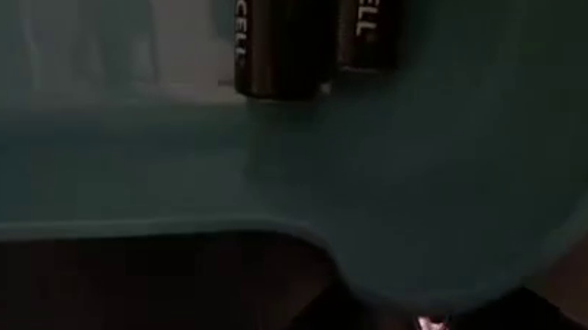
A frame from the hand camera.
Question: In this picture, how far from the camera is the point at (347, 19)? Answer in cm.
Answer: Depth: 7.7 centimetres.

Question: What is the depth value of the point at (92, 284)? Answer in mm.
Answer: That's 111 millimetres.

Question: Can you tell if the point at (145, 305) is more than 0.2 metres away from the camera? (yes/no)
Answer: No

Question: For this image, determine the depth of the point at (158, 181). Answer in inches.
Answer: The depth is 2.9 inches.

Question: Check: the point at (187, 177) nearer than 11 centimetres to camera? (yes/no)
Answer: Yes

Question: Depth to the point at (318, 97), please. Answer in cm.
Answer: Close to 8.5 centimetres.

